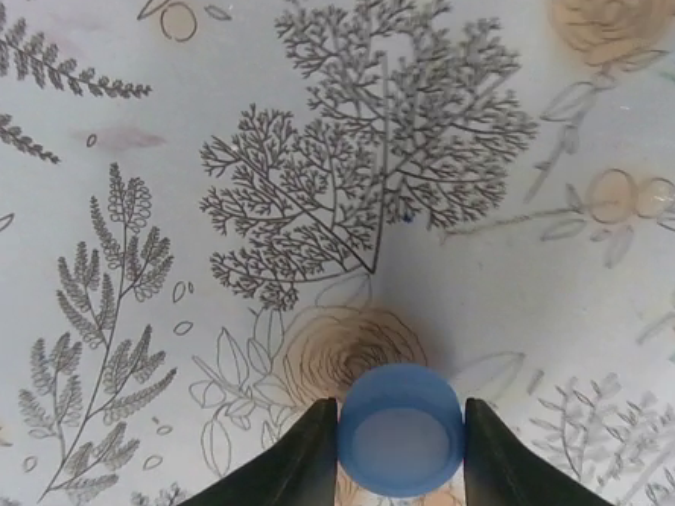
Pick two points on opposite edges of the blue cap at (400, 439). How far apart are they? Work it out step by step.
Physical span ≈ 3.2 cm
Edge pixels: (400, 363), (400, 496)
Apparent span = 496 − 363 = 133 px
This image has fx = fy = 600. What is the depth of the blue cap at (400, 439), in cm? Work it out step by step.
Distance from the camera = focal length × physical span ÷ apparent span = 600 × 3.2 ÷ 133 = 14.4 cm
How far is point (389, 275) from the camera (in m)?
0.15
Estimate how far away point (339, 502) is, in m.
0.18
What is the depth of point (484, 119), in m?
0.13
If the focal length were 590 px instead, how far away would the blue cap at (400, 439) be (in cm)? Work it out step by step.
Distance from the camera = focal length × physical span ÷ apparent span = 590 × 3.2 ÷ 133 = 14.2 cm
